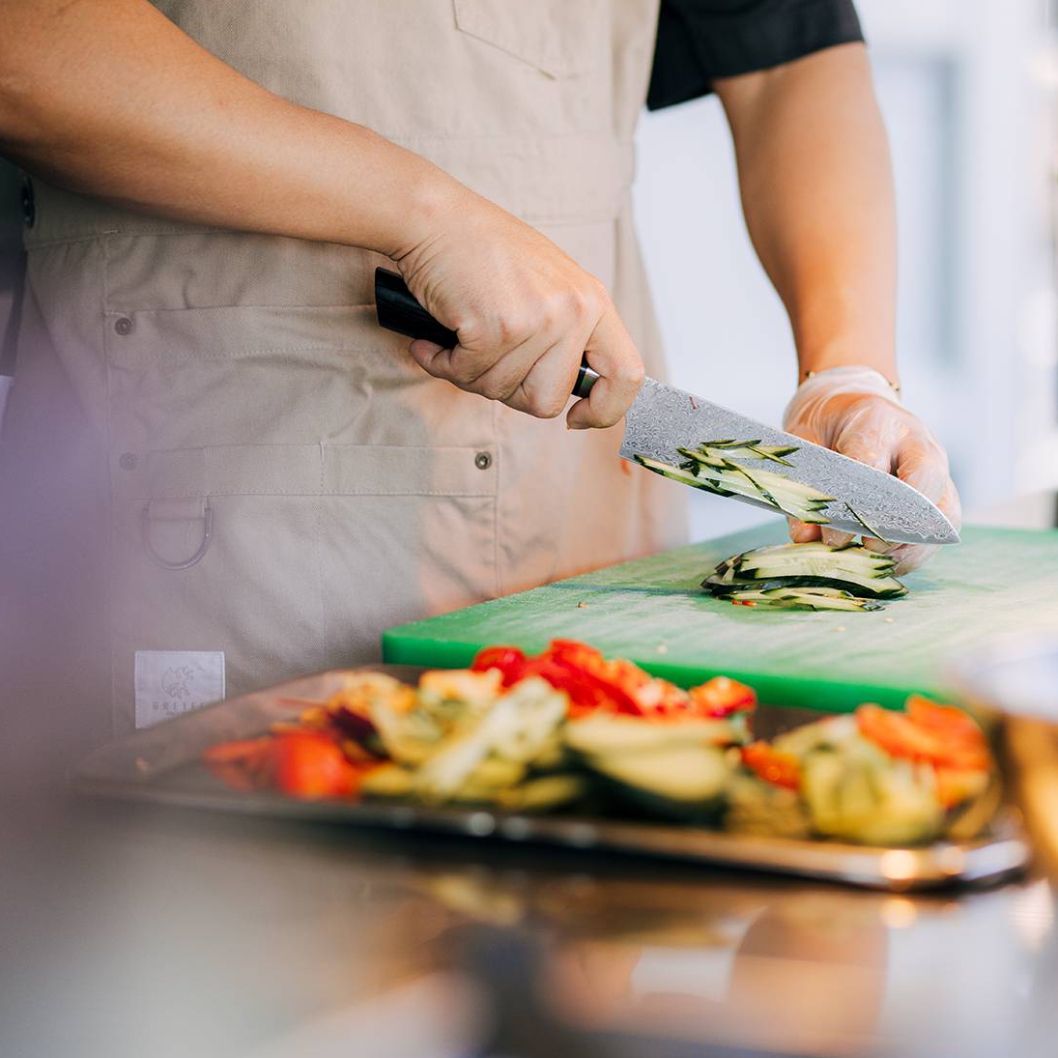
the sliced cucumber seen at (812,582) camera depth: 1.55 metres
which nearer the chopped vegetable pile seen at (622,753) or the knife: The chopped vegetable pile
the spot at pixel (407,27) depth (from camera): 1.66 metres
depth reading for the spot at pixel (376,489): 1.65 metres
the spot at pixel (658,887) camera distance: 0.99 metres
the spot at pixel (624,876) z-depth: 1.00 metres
